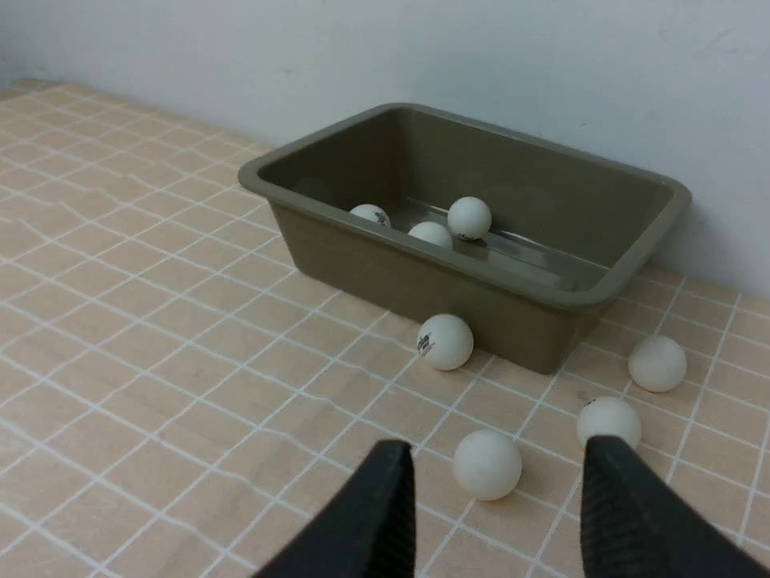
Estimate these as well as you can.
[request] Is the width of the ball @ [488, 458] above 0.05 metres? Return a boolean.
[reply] false
